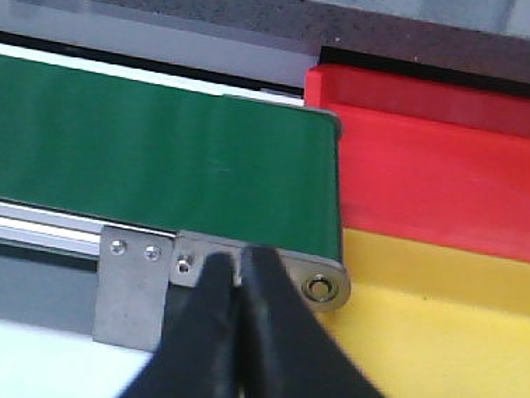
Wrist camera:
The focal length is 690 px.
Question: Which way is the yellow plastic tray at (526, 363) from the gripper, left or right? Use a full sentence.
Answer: Aligning the TCP with the yellow plastic tray at (526, 363) requires a shift to the right.

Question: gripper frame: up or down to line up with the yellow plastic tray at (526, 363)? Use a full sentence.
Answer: To aim directly at the yellow plastic tray at (526, 363), the end effector must shift, in its own frame, down.

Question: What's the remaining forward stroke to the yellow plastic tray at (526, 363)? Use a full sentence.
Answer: To be level with the yellow plastic tray at (526, 363), the gripper must still advance 19.9 cm.

